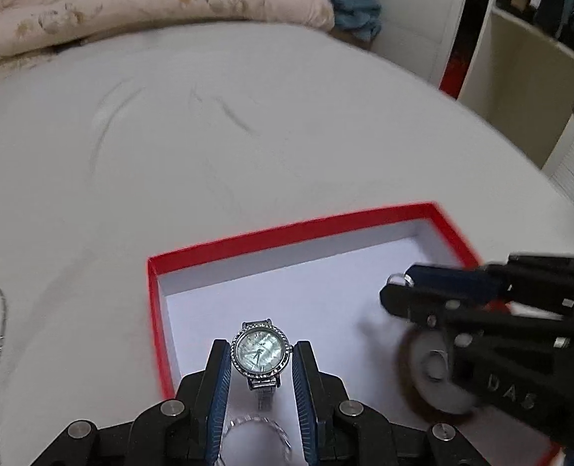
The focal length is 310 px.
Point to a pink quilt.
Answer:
(115, 10)

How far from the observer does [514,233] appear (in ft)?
0.935

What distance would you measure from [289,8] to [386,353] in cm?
118.6

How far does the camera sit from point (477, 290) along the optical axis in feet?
0.454

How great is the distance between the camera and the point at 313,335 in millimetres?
176

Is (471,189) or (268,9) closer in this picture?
(471,189)

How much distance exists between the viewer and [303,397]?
89mm

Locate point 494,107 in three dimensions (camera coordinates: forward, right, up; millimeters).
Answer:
(1317, 1153, 729)

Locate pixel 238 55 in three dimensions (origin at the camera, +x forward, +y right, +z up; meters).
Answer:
(0.576, -0.094, 0.384)

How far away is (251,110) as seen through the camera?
374mm

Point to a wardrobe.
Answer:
(544, 55)

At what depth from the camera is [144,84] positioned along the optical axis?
0.432m

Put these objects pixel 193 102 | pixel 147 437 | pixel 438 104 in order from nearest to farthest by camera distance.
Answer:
pixel 147 437 < pixel 193 102 < pixel 438 104

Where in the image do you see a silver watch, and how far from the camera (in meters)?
(260,355), 0.115 meters

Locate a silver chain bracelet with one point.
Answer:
(255, 455)

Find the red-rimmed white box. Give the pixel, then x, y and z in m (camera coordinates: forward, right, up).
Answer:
[155,310], at (0.141, -0.066, -0.038)

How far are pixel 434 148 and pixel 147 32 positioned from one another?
95.6cm

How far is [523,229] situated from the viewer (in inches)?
11.68

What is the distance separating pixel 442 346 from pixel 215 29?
1007 millimetres

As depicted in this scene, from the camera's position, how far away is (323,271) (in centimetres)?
20.7

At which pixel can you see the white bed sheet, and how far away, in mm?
(205,130), 327 mm

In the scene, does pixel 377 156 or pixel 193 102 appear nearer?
pixel 377 156

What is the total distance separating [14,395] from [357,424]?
199mm
